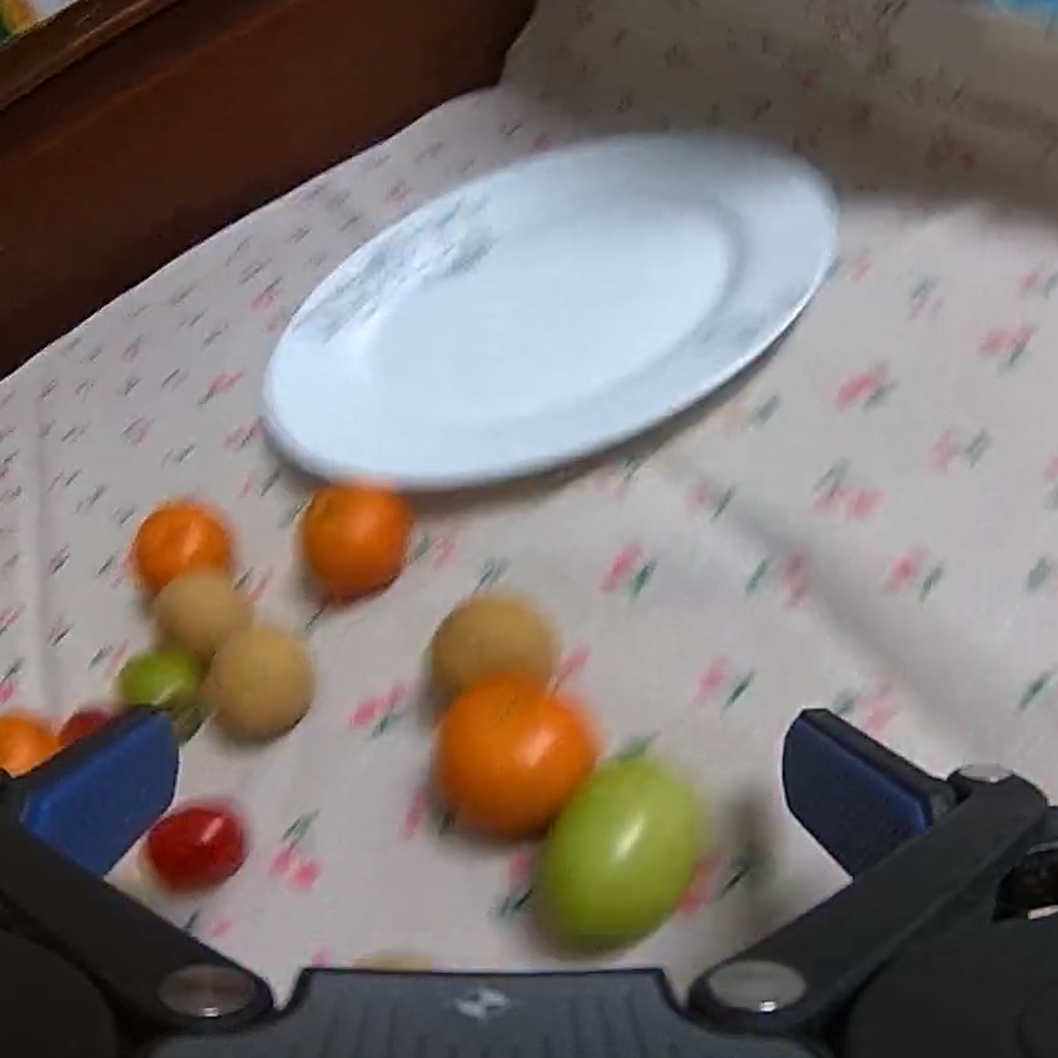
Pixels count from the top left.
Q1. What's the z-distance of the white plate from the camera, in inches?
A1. 12.4 in.

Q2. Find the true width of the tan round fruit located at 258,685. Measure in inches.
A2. 1.0 in.

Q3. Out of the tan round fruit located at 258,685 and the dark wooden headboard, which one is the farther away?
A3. The dark wooden headboard.

